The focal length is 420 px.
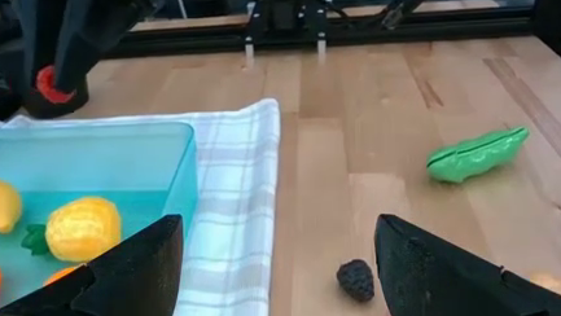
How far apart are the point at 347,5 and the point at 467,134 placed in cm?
35.2

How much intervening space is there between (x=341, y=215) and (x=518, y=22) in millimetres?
458

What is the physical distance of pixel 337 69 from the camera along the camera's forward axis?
1.871 feet

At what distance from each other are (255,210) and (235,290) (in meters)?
0.077

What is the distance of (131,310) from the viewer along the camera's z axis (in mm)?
69

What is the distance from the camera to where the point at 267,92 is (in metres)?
0.530

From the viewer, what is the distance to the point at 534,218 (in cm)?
33.5

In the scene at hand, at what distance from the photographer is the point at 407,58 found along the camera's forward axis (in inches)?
23.11

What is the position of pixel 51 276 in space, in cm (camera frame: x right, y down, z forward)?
(-15.8, 8.1, 27.3)

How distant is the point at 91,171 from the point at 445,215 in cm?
30.7

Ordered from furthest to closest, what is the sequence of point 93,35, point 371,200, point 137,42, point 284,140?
1. point 137,42
2. point 284,140
3. point 371,200
4. point 93,35

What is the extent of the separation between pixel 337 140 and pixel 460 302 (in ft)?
1.198

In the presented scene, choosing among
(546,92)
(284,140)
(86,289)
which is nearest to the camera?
(86,289)

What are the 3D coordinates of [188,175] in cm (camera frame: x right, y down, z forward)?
(-7.1, 1.3, 31.6)

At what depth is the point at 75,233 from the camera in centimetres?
28.2

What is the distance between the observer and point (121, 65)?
2.079ft

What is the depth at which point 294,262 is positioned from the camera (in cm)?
30.8

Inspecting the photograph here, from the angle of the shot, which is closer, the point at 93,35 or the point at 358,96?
the point at 93,35

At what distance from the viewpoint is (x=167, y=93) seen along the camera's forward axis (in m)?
0.544

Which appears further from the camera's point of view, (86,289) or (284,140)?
(284,140)

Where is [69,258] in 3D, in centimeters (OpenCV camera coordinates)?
(-15.2, 7.2, 28.7)

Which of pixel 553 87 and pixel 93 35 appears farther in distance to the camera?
pixel 553 87
